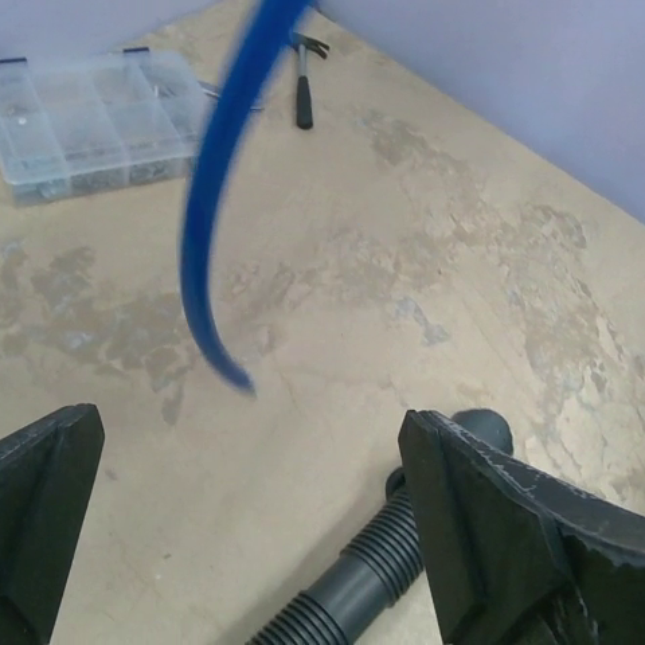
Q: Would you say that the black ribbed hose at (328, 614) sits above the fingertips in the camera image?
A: No.
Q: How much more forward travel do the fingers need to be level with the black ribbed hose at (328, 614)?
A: That'd be 0.018 meters.
